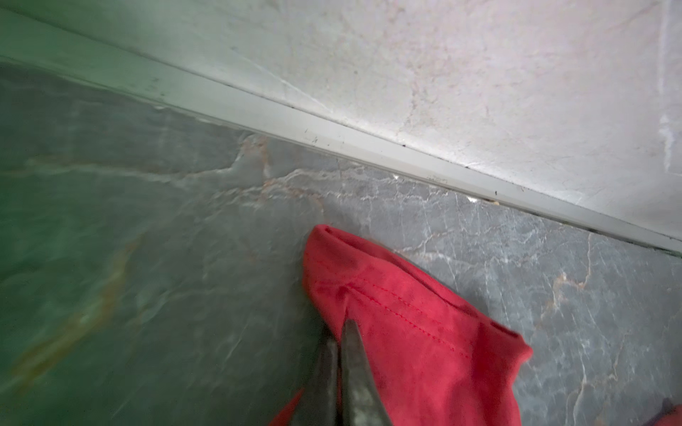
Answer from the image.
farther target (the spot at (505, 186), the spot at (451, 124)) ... The spot at (505, 186).
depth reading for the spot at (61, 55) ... 9.7 cm.
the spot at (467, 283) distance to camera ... 14.1 cm.
